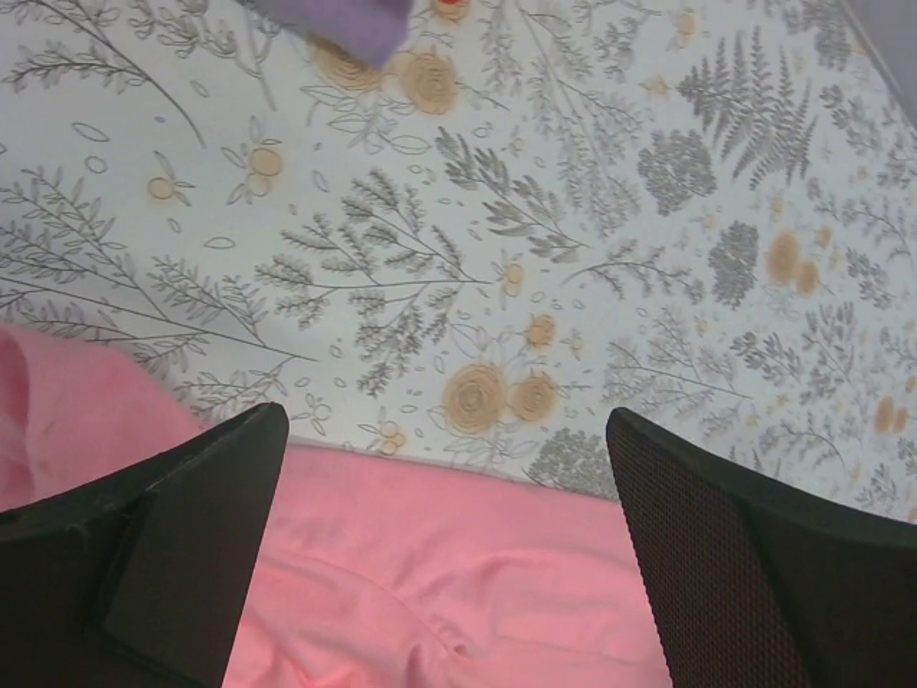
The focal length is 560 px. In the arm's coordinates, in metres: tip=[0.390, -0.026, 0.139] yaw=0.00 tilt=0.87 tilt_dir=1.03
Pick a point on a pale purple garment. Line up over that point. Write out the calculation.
Pale purple garment: at (367, 27)
Spot straight below the gripper: (301, 350)
Error right in the picture: about 0.024 m
Error up in the picture: about 0.134 m
Picture right, in the arm's axes = (cos(yaw), sin(yaw)) = (cos(0.00), sin(0.00)) = (1.000, 0.000)
Picture up, in the arm's axes = (-sin(yaw), cos(yaw)) = (0.000, 1.000)
Move = error right * picture right + error up * picture up = 0.024 * (1.000, 0.000) + 0.134 * (0.000, 1.000) = (0.024, 0.134) m
New position = tip + move = (0.390, -0.026) + (0.024, 0.134) = (0.414, 0.108) m
Distance to move = sqrt(0.024^2 + 0.134^2) = 0.136 m
Already lined up (within 0.02 m)? 0.136 >= 0.02, so no
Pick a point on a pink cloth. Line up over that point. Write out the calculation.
Pink cloth: at (411, 576)
Spot straight below the gripper: (301, 350)
Error right in the picture: about 0.051 m
Error up in the picture: about -0.124 m
Picture right, in the arm's axes = (cos(yaw), sin(yaw)) = (cos(0.00), sin(0.00)) = (1.000, 0.000)
Picture up, in the arm's axes = (-sin(yaw), cos(yaw)) = (0.000, 1.000)
Move = error right * picture right + error up * picture up = 0.051 * (1.000, 0.000) + (-0.124) * (0.000, 1.000) = (0.051, -0.124) m
New position = tip + move = (0.390, -0.026) + (0.051, -0.124) = (0.441, -0.150) m
Distance to move = sqrt(0.051^2 + (-0.124)^2) = 0.134 m
Already lined up (within 0.02 m)? 0.134 >= 0.02, so no
